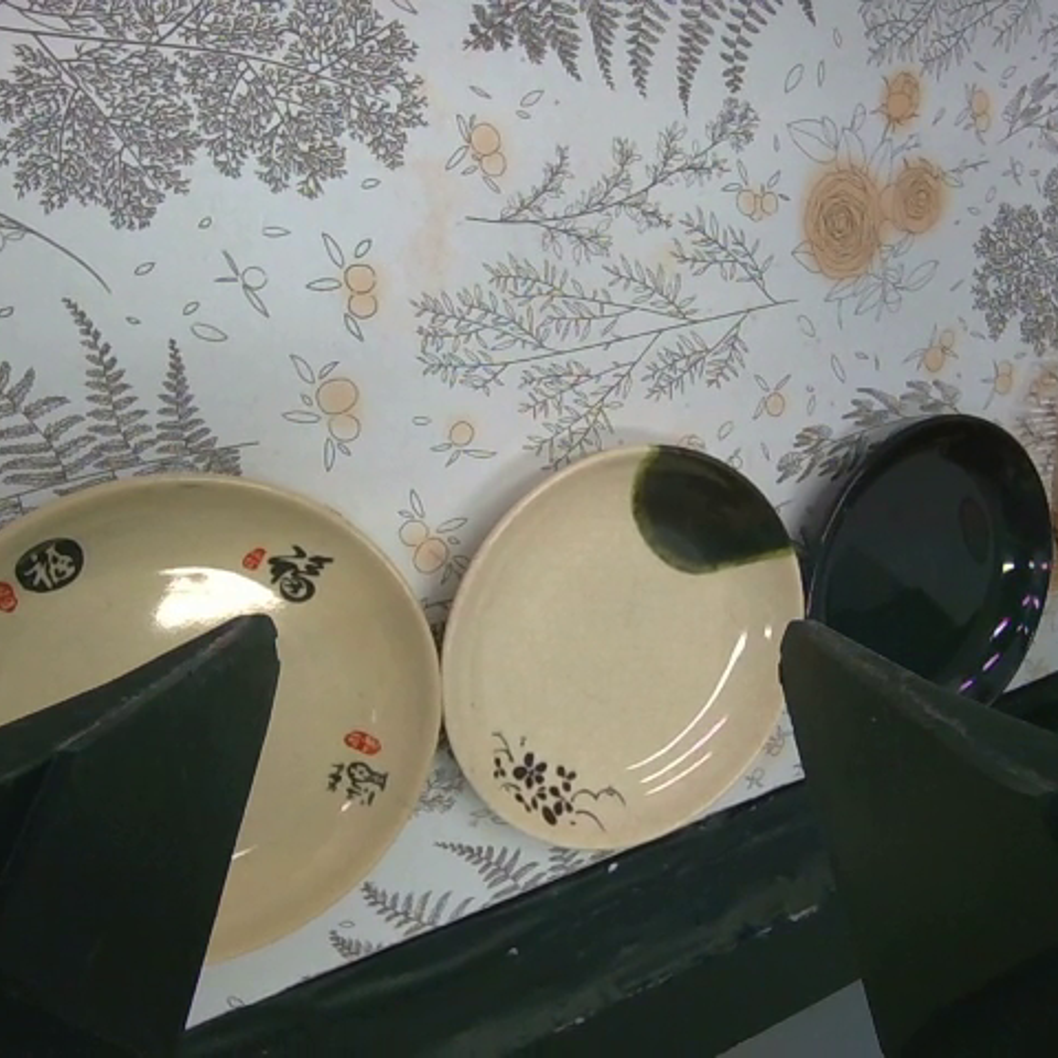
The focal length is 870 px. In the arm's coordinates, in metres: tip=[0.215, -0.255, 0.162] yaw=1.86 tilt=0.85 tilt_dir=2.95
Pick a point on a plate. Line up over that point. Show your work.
Plate: at (629, 600)
Spot straight below the gripper: (336, 540)
Error right in the image ≈ 0.112 m
Error up in the image ≈ -0.031 m
Image right, in the arm's axes = (cos(yaw), sin(yaw)) = (cos(1.86), sin(1.86)) = (-0.285, 0.958)
Image up, in the arm's axes = (-sin(yaw), cos(yaw)) = (-0.958, -0.285)
Move = error right × image right + error up × image up = 0.112 × (-0.285, 0.958) + (-0.031) × (-0.958, -0.285) = (-0.002, 0.116) m
New position = tip + move = (0.215, -0.255) + (-0.002, 0.116) = (0.213, -0.139) m
Distance to move = √((-0.002)² + 0.116²) = 0.116 m
Already lined up (within 0.02 m)? 0.116 ≥ 0.02, so no
